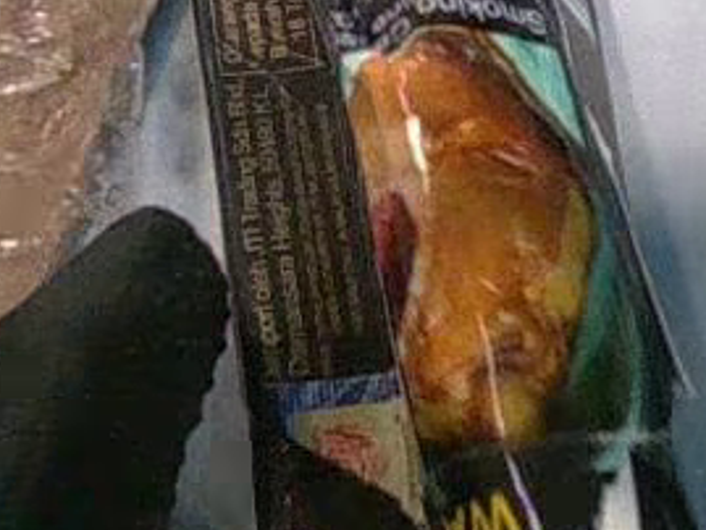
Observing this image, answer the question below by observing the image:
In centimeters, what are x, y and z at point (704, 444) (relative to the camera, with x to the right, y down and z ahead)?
(3.4, 1.7, 10.2)

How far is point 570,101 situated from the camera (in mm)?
87

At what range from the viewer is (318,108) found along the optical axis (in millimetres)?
108

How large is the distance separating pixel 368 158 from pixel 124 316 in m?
0.023

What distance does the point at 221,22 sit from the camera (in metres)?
0.113

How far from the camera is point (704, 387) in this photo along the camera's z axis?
0.340ft

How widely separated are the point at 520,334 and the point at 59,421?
34mm

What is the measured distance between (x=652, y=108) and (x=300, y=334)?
45mm

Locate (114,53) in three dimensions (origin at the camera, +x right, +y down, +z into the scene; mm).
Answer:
(-25, -23, 113)

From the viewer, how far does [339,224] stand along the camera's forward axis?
4.12 inches

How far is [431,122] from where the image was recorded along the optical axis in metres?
0.084

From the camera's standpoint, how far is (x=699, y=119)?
4.29 inches

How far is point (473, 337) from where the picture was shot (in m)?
0.081

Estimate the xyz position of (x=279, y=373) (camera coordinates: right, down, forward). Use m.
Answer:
(-0.007, 0.010, 0.102)

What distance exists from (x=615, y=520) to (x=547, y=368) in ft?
0.040

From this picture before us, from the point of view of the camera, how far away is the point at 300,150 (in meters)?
0.108

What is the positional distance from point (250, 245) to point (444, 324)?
3.0cm

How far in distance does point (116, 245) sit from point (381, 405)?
0.092 ft
